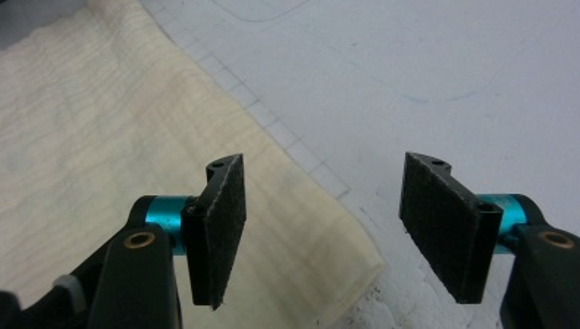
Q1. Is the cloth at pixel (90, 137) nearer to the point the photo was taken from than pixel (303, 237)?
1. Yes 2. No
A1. 2

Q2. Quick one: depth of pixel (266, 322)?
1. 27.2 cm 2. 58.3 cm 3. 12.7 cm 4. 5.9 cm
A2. 3

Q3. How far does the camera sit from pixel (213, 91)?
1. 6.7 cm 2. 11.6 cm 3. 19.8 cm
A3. 3

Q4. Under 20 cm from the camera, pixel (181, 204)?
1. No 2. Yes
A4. 2

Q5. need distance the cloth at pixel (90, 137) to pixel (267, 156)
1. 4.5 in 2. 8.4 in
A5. 1

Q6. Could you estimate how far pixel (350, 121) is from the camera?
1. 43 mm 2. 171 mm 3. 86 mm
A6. 2

